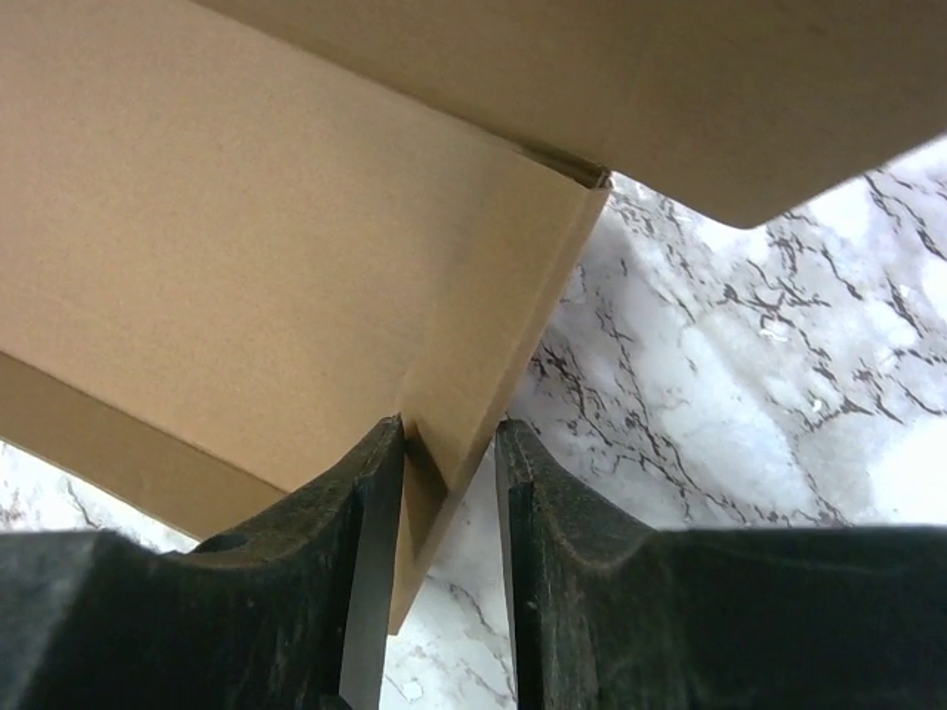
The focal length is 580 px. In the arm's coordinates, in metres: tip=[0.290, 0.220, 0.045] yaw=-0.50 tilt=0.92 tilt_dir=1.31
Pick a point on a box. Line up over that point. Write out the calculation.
Box: pixel (264, 255)
Spot straight below the gripper: (449, 429)
Offset right in the picture ≈ -0.055 m
Offset up in the picture ≈ 0.048 m
Picture right, in the arm's axes = (cos(yaw), sin(yaw)) = (cos(-0.50), sin(-0.50)) = (0.878, -0.479)
Picture up, in the arm's axes = (-sin(yaw), cos(yaw)) = (0.479, 0.878)
Move = offset right * picture right + offset up * picture up = -0.055 * (0.878, -0.479) + 0.048 * (0.479, 0.878) = (-0.025, 0.068) m
Target = tip + move = (0.290, 0.220) + (-0.025, 0.068) = (0.265, 0.288) m
Distance to move = sqrt((-0.025)^2 + 0.068^2) = 0.072 m
Lined up before the move (within 0.02 m)? 0.072 >= 0.02, so no
